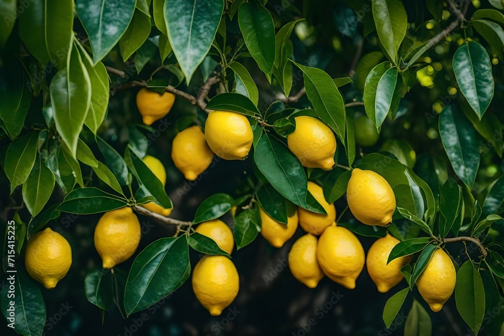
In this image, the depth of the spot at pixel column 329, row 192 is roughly 39.9 inches.
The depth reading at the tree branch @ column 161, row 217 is 39.1 inches.
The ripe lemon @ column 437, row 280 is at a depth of 35.7 inches.
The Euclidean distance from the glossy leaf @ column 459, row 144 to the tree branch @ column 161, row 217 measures 17.7 inches.
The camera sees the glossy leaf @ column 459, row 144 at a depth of 39.2 inches.
